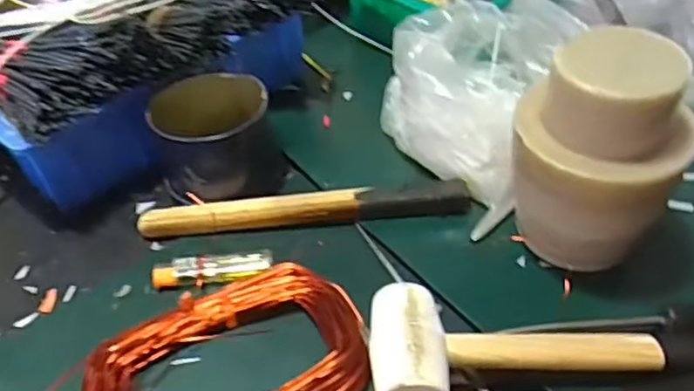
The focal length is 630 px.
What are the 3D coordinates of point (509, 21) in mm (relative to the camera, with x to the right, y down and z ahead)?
(140, -150, 547)

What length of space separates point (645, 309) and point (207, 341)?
29.8 cm

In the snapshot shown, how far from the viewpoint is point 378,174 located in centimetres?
54.0

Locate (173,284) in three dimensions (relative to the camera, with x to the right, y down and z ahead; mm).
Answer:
(-128, 66, 467)

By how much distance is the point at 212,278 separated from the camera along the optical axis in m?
0.469

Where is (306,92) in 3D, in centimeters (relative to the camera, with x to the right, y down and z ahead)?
(-4.3, -10.8, 66.6)

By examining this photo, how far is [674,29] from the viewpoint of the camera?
615mm

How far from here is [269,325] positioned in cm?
44.2

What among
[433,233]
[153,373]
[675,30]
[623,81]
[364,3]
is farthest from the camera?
[364,3]

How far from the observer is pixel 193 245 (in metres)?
0.503

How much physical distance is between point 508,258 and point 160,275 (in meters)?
0.257

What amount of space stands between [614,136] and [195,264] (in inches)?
11.88

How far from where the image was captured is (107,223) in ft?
1.735

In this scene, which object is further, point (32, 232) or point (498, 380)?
point (32, 232)

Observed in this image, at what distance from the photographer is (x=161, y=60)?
50.3cm

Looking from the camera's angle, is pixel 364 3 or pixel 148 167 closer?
pixel 148 167

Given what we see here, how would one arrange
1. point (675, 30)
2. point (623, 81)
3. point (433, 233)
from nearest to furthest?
point (623, 81) → point (433, 233) → point (675, 30)

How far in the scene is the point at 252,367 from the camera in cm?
42.1

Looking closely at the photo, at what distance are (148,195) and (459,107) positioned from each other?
0.276m

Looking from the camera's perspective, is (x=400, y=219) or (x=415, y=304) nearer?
(x=415, y=304)

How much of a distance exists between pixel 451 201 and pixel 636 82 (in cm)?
16.7

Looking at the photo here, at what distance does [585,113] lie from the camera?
0.386 meters

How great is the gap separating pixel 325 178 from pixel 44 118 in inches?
8.82
